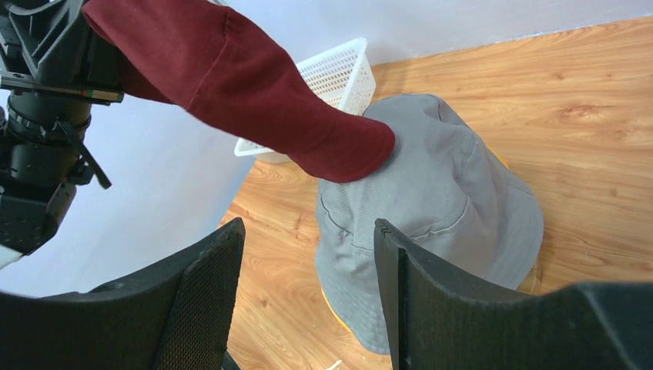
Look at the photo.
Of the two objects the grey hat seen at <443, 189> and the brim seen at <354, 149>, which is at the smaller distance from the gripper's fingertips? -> The brim
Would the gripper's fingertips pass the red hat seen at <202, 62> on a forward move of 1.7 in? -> No
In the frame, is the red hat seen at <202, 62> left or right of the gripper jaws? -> Left
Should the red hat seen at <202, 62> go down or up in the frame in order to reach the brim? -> Down
